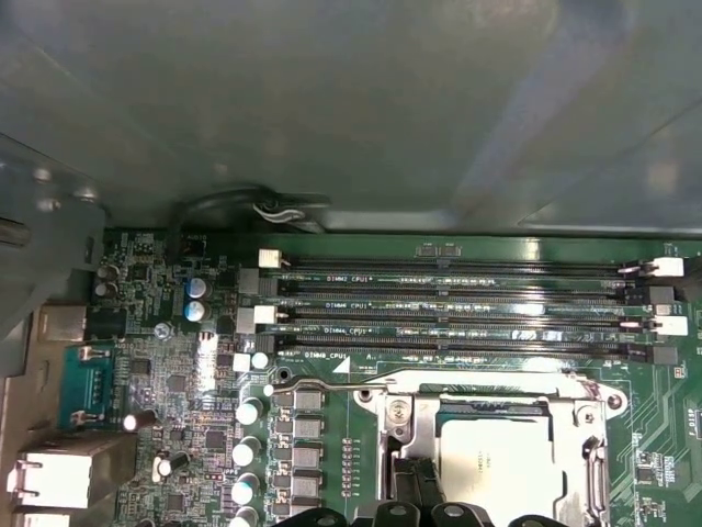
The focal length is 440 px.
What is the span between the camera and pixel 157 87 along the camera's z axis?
0.078 m

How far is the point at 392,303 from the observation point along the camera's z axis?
0.170 metres

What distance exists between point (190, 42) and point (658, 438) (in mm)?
196

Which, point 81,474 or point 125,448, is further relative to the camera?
point 125,448

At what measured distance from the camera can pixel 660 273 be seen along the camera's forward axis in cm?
15.1

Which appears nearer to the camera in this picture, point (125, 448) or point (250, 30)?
point (250, 30)

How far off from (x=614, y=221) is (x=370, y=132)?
109 mm

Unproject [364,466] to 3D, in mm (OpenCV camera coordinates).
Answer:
(5, 75, 164)

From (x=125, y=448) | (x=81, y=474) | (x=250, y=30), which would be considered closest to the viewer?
(x=250, y=30)

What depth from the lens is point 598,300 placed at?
0.541 ft

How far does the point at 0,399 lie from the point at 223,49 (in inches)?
5.45

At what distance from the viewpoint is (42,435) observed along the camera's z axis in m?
0.152

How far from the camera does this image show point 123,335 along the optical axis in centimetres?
17.4

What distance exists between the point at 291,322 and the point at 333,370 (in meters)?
0.025

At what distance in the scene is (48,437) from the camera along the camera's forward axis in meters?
0.154

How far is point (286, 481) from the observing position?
0.163m

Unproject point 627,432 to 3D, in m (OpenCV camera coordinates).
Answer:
(0.104, 0.061, 0.161)

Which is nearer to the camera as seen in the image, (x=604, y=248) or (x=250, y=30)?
(x=250, y=30)

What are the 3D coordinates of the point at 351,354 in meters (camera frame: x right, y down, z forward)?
(0.000, 0.033, 0.169)

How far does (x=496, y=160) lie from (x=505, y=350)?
0.283 feet

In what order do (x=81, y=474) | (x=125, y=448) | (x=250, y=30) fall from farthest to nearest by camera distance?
1. (x=125, y=448)
2. (x=81, y=474)
3. (x=250, y=30)

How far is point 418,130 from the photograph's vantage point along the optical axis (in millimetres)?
94

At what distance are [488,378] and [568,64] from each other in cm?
12.3
